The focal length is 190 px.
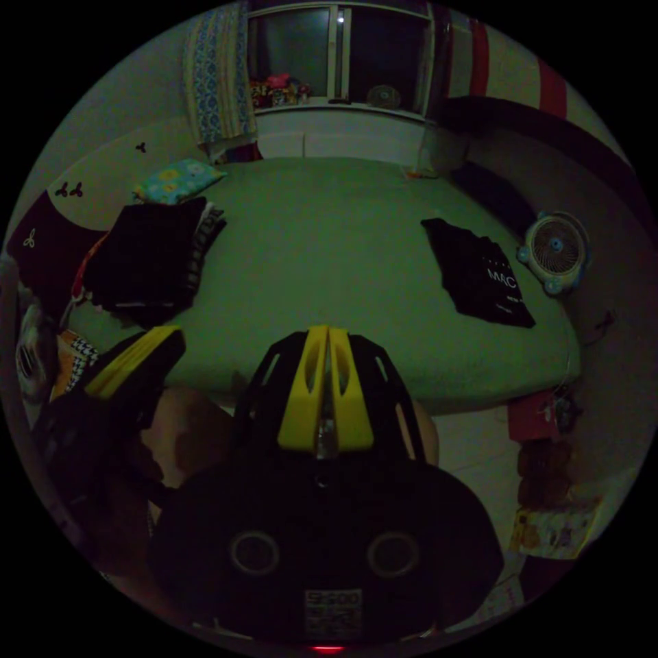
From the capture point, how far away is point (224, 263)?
2.197 feet

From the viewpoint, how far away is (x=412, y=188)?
115.3 cm

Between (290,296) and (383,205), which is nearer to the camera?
(290,296)

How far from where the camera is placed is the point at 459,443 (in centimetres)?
106.2

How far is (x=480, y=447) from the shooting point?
1.030 metres

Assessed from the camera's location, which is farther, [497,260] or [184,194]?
[184,194]

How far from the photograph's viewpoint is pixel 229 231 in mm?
775

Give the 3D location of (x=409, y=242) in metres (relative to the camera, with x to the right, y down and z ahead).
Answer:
(0.328, -0.391, 0.729)

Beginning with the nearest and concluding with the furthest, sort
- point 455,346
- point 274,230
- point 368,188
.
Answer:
point 455,346 < point 274,230 < point 368,188

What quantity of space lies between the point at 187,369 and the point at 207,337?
12.1 centimetres

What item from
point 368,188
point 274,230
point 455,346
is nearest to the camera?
point 455,346

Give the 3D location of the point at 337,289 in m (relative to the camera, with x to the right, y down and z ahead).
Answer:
(0.016, -0.146, 0.610)

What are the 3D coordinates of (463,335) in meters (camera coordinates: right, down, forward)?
(0.425, 0.001, 0.540)

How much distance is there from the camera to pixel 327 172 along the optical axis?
123.9cm

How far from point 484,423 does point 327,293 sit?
60.06 inches

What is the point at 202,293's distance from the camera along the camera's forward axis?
0.604 meters

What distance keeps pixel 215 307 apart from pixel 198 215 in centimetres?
46.1

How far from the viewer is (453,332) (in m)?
0.545

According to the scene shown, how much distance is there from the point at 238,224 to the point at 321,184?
663mm

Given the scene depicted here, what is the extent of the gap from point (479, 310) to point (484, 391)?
0.917 feet

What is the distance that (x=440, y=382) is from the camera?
0.507 m

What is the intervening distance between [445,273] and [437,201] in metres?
0.905
